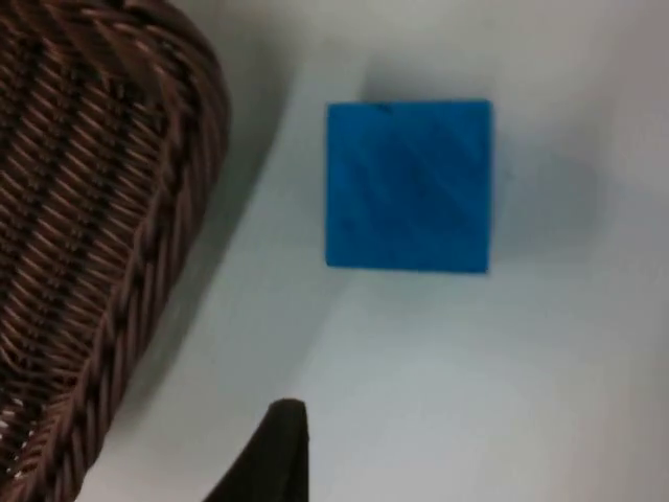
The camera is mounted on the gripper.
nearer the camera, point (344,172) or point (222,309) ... Point (344,172)
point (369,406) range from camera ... 241 mm
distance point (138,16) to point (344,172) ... 73 mm
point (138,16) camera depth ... 183 mm
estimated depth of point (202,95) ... 180 mm
